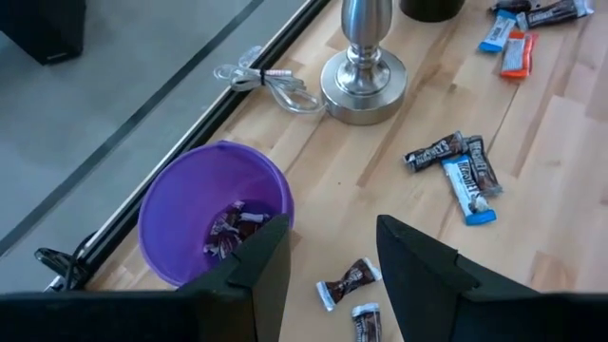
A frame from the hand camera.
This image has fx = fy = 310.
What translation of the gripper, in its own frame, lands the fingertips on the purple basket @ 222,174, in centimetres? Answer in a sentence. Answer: Measured from the fingertips in the tool frame, the purple basket @ 222,174 lies 11.1 centimetres to the left, 7.0 centimetres down and 24.7 centimetres forward.
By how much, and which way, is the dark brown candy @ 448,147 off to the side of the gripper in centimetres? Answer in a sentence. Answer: To be in line with the dark brown candy @ 448,147, the fingertips should slide 17.5 centimetres to the right.
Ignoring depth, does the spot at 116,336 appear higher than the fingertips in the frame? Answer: No.
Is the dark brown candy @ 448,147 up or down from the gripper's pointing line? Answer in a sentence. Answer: In the tool frame, pointing straight at the dark brown candy @ 448,147 requires the gripper to move down.
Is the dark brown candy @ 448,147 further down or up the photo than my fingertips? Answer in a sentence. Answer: The dark brown candy @ 448,147 is further up in the photo.
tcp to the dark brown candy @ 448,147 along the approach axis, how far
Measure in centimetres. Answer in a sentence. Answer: Along the tool axis, the dark brown candy @ 448,147 sits beyond the tool tip by 29.4 centimetres.
